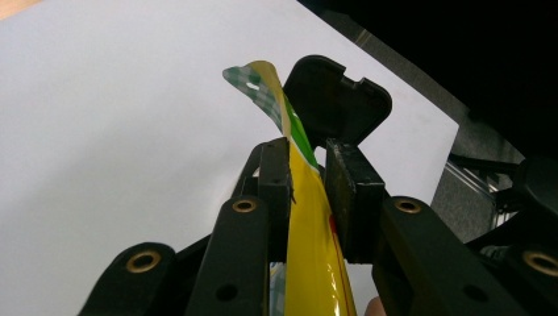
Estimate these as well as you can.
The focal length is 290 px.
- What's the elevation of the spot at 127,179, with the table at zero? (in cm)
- around 0.0 cm
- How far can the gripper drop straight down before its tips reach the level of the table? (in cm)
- around 18.5 cm
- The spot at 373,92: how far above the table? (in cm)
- around 15.5 cm
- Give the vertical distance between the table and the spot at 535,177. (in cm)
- around 6.4 cm
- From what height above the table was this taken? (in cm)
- around 28.3 cm
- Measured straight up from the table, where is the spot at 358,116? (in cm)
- around 13.4 cm
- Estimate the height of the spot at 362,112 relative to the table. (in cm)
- around 13.9 cm
